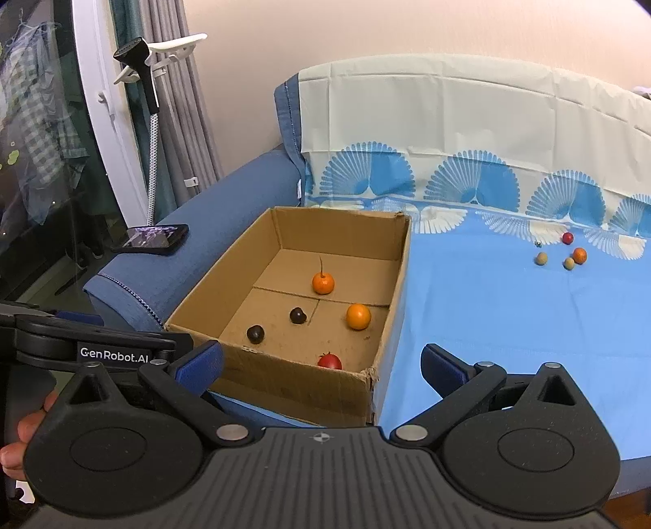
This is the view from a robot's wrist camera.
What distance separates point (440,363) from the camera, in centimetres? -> 11.0 cm
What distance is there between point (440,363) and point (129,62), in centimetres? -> 101.6 cm
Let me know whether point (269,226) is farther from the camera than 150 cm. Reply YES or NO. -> NO
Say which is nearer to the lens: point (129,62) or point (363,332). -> point (363,332)
